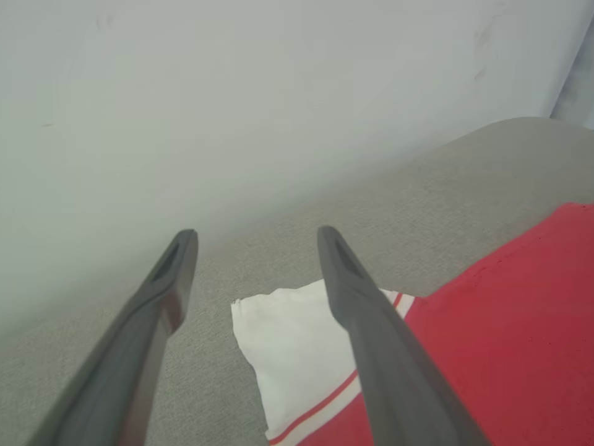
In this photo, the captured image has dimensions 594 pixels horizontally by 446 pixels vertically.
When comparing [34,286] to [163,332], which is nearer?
[163,332]

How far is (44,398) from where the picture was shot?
0.248 metres

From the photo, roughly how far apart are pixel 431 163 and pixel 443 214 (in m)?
0.139

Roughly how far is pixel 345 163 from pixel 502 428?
496 millimetres

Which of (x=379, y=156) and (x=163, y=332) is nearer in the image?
(x=163, y=332)

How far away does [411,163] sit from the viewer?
0.498 m

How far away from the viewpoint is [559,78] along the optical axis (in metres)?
0.901

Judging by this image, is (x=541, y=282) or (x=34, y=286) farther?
(x=34, y=286)

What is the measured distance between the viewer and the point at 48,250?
412mm

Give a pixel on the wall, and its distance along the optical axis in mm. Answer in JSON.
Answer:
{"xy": [125, 93], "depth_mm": 360}

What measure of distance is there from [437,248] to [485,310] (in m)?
0.083

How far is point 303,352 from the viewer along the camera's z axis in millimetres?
262

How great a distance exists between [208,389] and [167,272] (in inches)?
8.07

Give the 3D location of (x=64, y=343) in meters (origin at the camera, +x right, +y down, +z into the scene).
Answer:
(-0.239, 0.125, 0.294)

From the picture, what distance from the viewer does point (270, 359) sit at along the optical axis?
0.258 meters

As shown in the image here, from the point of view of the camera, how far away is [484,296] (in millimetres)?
287

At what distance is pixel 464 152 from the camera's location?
1.671 ft

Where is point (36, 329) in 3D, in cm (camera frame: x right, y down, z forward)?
(-29.3, 12.0, 31.6)
